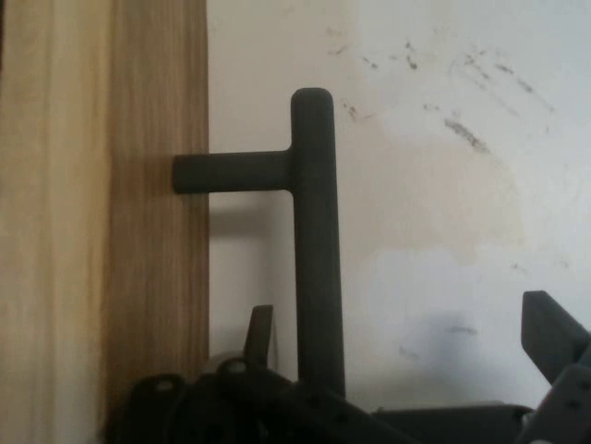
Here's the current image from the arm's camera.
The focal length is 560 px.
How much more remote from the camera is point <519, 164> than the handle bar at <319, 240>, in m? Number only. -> 0.068
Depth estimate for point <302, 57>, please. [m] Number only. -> 0.265
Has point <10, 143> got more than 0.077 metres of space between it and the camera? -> Yes
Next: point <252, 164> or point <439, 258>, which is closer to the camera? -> point <252, 164>
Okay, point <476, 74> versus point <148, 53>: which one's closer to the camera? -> point <148, 53>
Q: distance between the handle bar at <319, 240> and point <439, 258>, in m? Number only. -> 0.086
